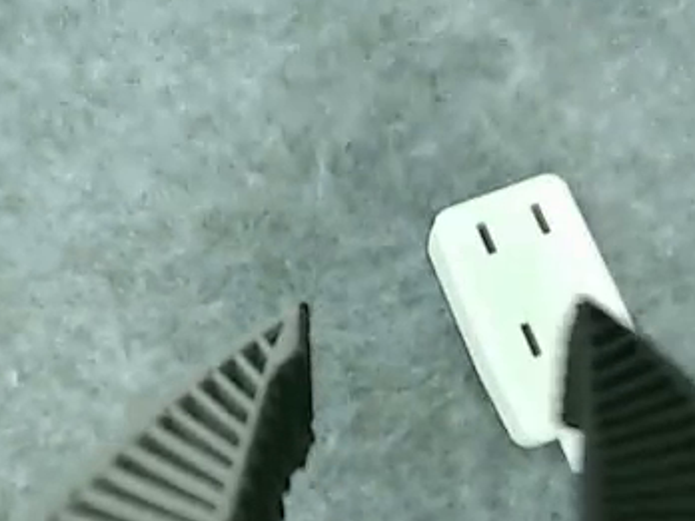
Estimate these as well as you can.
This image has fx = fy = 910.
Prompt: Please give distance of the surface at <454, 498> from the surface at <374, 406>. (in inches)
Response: As the crow flies, the surface at <454, 498> to the surface at <374, 406> is 1.0 inches.

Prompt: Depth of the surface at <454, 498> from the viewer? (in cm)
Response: In this image, the depth of the surface at <454, 498> is roughly 20.0 centimetres.

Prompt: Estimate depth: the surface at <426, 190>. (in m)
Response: From the lens, the surface at <426, 190> is about 0.203 metres away.

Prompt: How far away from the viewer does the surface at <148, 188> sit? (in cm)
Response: The camera is separated from the surface at <148, 188> by 20.1 centimetres.

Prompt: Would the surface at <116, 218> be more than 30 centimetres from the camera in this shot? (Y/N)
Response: N

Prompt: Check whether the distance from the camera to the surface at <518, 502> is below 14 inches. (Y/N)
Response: Y

